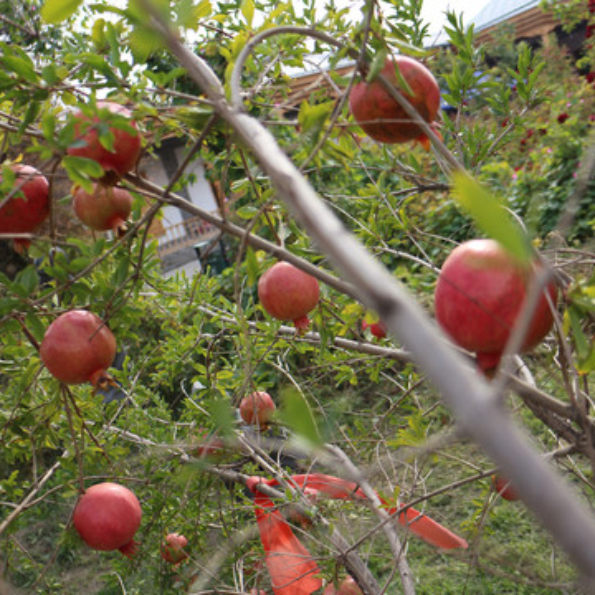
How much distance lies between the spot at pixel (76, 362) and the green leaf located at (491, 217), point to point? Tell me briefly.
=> About 619 millimetres.
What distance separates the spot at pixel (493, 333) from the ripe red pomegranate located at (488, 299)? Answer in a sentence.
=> They're about 23 millimetres apart.
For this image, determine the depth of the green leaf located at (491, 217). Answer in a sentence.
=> It's 390 millimetres away.
